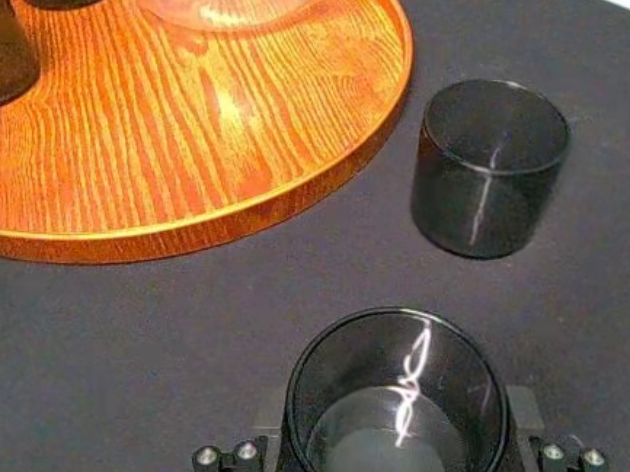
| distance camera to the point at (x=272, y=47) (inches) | 15.0 |
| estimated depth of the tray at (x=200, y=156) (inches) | 12.4 |
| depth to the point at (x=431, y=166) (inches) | 9.8 |
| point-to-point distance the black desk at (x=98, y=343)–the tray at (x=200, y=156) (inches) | 4.5 |
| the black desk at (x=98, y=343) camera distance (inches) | 9.8 |
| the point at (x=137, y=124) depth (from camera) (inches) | 13.2 |
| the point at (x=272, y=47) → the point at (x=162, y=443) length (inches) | 10.2 |
